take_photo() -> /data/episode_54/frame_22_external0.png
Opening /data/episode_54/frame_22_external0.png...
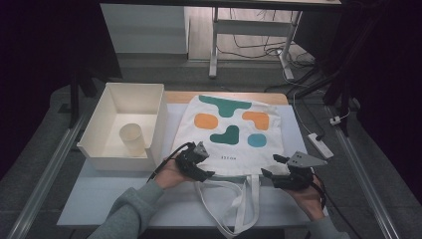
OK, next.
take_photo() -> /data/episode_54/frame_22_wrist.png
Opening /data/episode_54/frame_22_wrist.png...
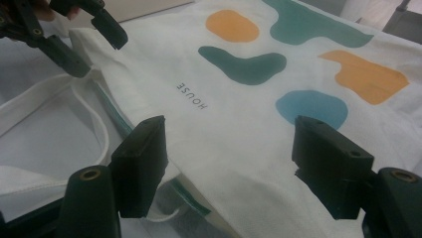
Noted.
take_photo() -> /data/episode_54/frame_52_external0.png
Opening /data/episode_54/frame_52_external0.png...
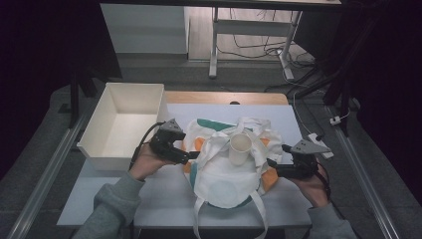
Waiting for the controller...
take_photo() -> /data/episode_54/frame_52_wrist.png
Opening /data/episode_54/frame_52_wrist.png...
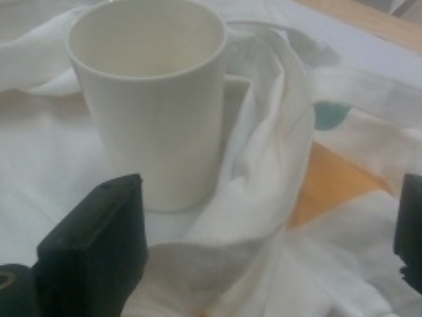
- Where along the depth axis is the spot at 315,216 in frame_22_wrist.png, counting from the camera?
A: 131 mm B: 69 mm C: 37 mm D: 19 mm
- A
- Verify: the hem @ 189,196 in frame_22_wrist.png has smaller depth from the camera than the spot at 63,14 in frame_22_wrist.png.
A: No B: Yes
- B
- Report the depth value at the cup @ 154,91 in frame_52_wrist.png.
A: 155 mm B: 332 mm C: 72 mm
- A
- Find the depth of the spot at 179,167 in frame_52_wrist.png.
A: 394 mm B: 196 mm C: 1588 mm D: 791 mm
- B
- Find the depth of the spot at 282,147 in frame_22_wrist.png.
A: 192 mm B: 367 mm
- A
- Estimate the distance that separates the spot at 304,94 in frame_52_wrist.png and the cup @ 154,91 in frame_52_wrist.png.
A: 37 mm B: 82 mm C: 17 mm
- B
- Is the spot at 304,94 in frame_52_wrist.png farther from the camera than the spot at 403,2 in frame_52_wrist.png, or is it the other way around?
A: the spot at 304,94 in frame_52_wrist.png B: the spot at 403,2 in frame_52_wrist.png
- B
